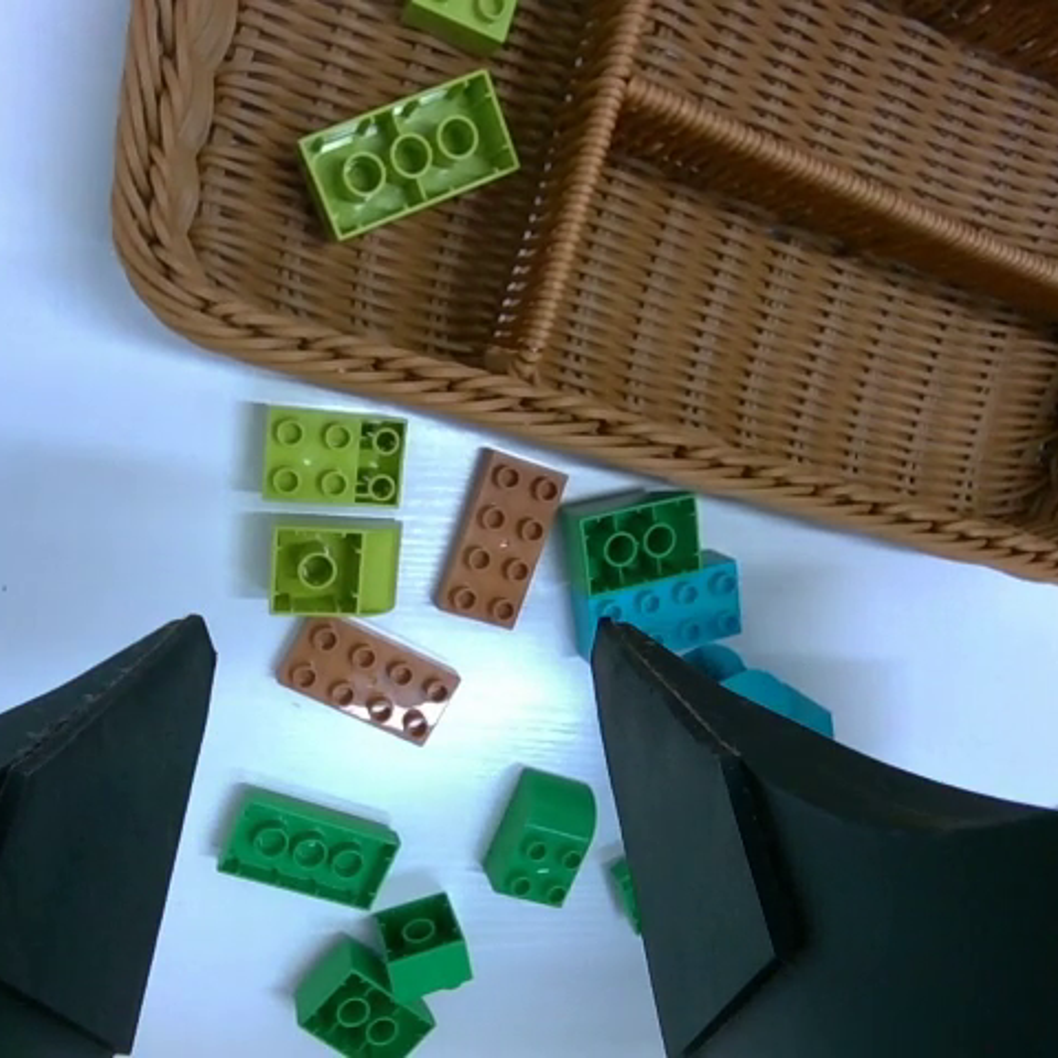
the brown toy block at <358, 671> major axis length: 6.4 centimeters
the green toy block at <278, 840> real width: 3.6 centimeters
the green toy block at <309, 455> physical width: 3.0 centimeters
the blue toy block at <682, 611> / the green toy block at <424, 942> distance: 16.4 centimeters
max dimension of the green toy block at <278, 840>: 6.2 centimeters
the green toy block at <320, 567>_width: 4.3 centimeters
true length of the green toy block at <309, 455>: 4.8 centimeters
